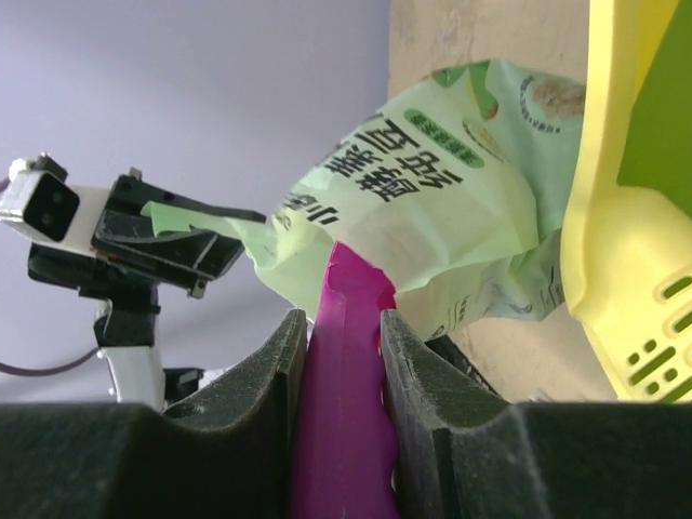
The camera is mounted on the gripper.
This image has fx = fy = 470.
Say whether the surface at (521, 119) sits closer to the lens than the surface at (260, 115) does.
yep
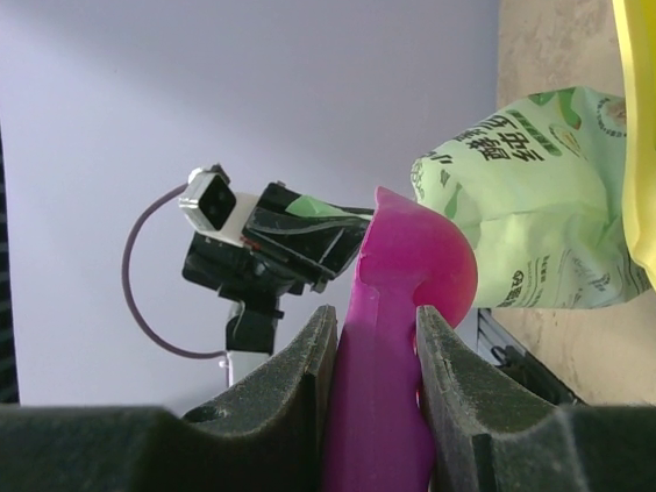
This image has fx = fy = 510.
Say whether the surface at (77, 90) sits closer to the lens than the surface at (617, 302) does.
nope
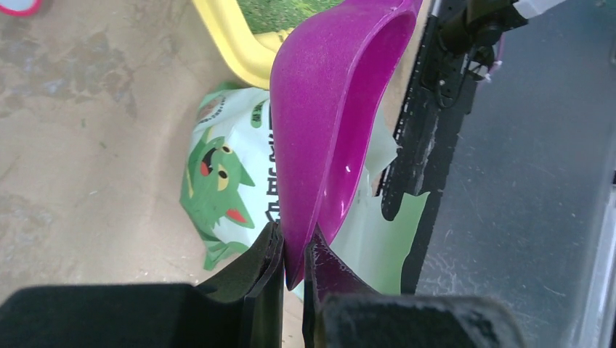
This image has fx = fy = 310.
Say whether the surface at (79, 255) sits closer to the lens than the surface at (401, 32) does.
nope
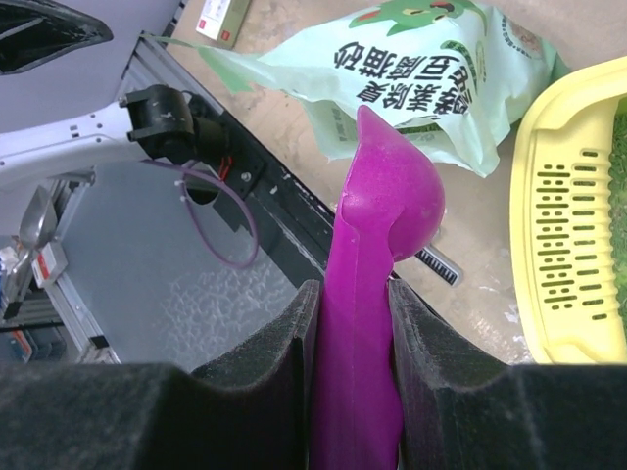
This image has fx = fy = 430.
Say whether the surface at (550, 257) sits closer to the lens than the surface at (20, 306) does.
yep
